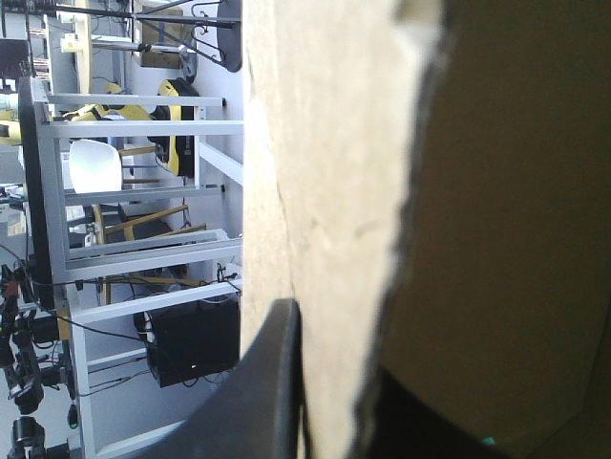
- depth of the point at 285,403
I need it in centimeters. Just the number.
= 7.3
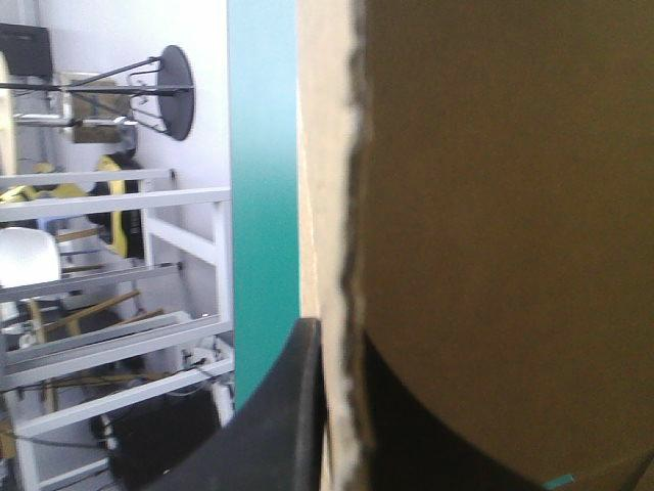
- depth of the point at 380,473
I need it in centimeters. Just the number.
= 6.0
